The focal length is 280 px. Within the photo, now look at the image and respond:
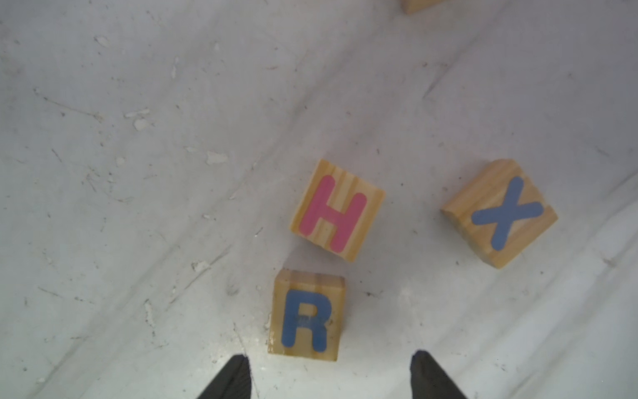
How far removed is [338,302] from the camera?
0.372 ft

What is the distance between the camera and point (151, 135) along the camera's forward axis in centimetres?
12.9

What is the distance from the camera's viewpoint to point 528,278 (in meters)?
0.122

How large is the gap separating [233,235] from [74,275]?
78mm

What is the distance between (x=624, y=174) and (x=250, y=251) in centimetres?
16.7

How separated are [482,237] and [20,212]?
205mm

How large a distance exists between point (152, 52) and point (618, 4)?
197 mm

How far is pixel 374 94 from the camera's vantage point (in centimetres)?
12.2

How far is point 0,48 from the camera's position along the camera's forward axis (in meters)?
0.131

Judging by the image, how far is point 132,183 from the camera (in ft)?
0.429

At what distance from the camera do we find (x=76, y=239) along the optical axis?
0.134 meters

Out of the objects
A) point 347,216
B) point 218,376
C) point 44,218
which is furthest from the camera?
point 44,218

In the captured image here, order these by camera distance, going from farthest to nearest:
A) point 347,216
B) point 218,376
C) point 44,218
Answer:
point 44,218 > point 347,216 > point 218,376

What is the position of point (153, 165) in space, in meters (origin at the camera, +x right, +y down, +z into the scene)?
(-0.075, -0.014, 0.130)

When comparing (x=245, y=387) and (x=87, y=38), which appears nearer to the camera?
(x=245, y=387)

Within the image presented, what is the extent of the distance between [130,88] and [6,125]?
60 millimetres

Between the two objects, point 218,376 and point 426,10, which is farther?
point 426,10

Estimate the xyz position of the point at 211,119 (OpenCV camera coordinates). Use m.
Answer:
(-0.047, -0.033, 0.127)

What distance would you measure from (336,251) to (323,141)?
0.045 meters

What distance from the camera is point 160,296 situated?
133 mm

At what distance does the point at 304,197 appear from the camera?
112 mm

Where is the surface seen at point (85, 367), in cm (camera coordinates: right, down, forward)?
(-11.3, 7.7, 13.8)

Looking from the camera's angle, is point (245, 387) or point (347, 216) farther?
point (347, 216)
